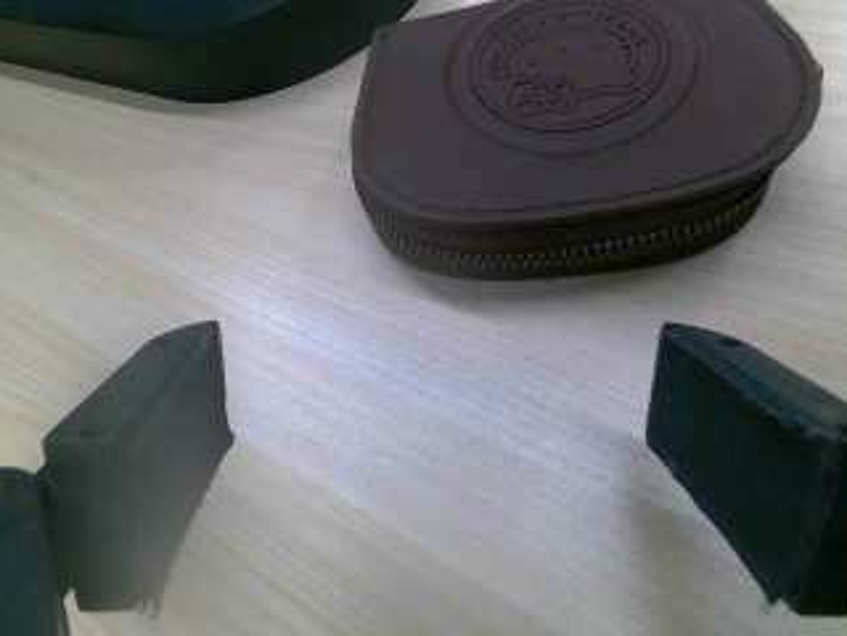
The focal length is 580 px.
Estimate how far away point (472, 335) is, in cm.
14.5
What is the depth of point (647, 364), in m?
0.13
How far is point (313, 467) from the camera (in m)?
0.14
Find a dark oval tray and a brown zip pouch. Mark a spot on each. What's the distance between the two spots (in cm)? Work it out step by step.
Dark oval tray: pixel (178, 49), depth ≈ 20.0 cm
Brown zip pouch: pixel (578, 128), depth ≈ 13.4 cm
Difference in the image plane ≈ 12.7 cm
Depth difference = 20.0 - 13.4 = 6.6 cm
Total distance = √(difference in the image plane² + depth difference²) = √(12.7² + 6.6²) = 14.3 cm
